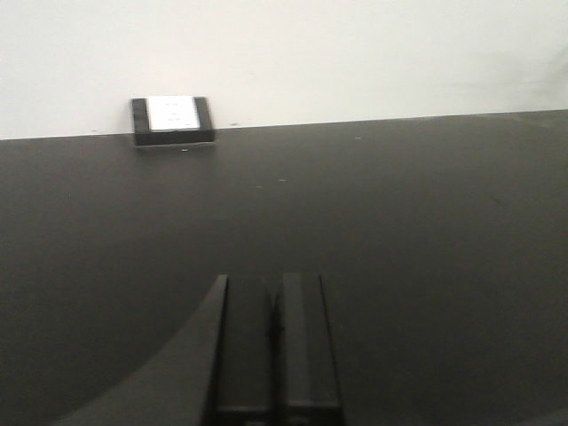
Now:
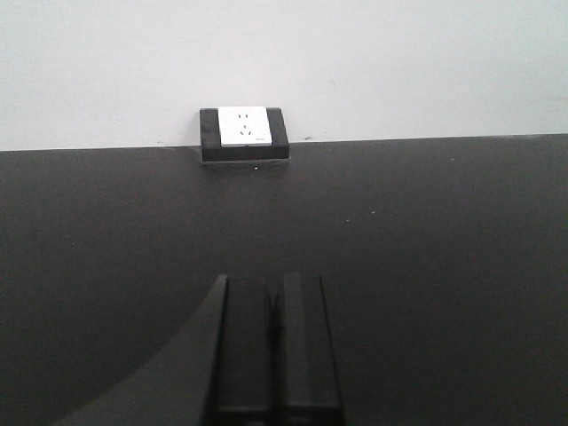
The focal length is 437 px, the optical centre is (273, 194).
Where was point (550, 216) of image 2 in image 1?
[428, 176]
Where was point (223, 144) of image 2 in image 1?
[153, 129]
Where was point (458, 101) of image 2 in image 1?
[364, 88]
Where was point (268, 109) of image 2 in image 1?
[195, 98]
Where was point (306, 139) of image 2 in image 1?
[233, 125]
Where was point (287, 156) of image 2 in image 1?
[214, 139]
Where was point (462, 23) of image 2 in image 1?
[362, 19]
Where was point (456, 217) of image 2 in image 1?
[351, 180]
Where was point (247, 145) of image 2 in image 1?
[176, 131]
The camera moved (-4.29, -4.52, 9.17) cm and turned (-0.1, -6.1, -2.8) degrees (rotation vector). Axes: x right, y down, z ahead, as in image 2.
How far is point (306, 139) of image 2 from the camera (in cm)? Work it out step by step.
Match in image 1: (233, 125)
Lens distortion: small
Without the rotation = (233, 125) rotated by (0.1, 6.1, 2.8) degrees = (283, 124)
Shift in x = 283 - 306 = -23 px
Pixels from centre = 283 - 273 = 10 px
Depth = (focal length · move right - pixels from centre · move ahead) / shift = (437 · (-4.29) - 10 · 9.17) / (-23) = (-1874.73 - 91.7) / (-23) = -1966.43 / (-23) = 85.5 cm
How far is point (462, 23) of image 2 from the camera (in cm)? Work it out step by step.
Match in image 1: (362, 19)
Lens distortion: small
Without the rotation = (362, 19) rotated by (0.1, 6.1, 2.8) degrees = (421, 19)
Shift in x = 421 - 462 = -41 px
Pixels from centre = 421 - 273 = 148 px
Depth = (focal length · move right - pixels from centre · move ahead) / shift = (437 · (-4.29) - 148 · 9.17) / (-41) = (-1874.73 - 1357.16) / (-41) = -3231.89 / (-41) = 78.8 cm
